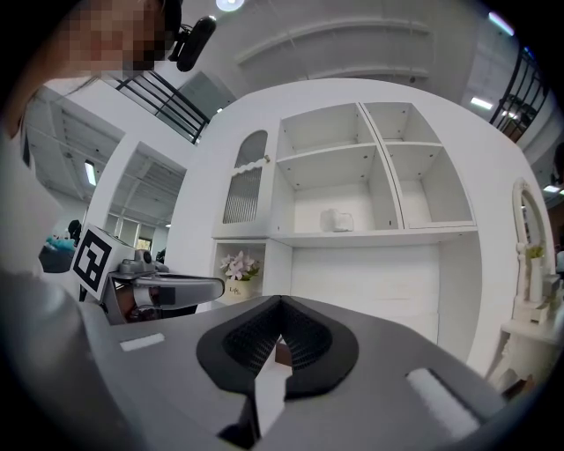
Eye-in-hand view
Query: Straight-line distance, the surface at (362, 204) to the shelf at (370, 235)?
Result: 308 mm
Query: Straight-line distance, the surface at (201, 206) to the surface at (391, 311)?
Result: 1511 mm
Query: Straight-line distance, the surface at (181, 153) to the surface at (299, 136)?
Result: 1833 mm
